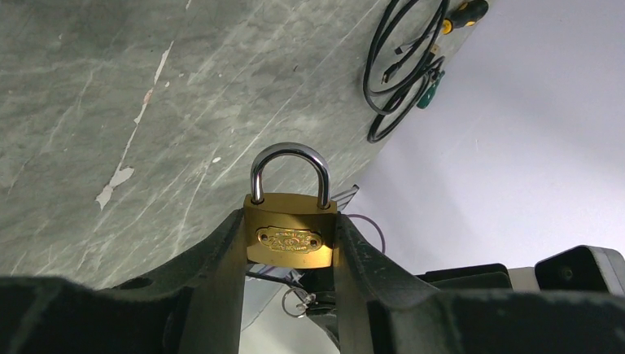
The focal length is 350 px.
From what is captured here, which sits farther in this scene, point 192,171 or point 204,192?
point 204,192

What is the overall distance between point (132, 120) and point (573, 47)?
733 mm

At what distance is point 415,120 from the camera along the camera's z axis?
757 millimetres

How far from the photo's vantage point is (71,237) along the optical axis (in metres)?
0.211

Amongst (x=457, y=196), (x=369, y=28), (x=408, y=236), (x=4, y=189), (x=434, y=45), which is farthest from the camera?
(x=408, y=236)

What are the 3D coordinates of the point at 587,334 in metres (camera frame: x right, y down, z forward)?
(0.025, 0.014, 0.032)

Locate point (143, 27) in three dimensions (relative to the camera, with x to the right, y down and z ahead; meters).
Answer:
(-0.076, -0.067, 0.155)

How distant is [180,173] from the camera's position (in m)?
0.253

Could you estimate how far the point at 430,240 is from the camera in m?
0.768

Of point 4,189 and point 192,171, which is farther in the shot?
point 192,171

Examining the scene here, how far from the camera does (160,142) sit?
0.215m

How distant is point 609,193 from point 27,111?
800 millimetres

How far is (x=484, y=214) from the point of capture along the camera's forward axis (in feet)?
2.342

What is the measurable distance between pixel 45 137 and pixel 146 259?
17.2 centimetres

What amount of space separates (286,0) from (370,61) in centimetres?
15.7

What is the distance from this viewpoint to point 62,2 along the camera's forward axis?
0.410 feet

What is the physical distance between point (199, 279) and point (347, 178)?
60.7 cm

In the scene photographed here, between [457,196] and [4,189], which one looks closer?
[4,189]

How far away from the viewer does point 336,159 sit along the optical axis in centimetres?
53.0

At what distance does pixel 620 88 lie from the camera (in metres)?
0.597

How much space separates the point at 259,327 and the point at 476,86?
847 millimetres

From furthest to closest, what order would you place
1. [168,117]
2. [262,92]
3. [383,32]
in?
1. [383,32]
2. [262,92]
3. [168,117]

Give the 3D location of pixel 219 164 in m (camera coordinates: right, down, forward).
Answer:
(-0.076, -0.010, 0.285)
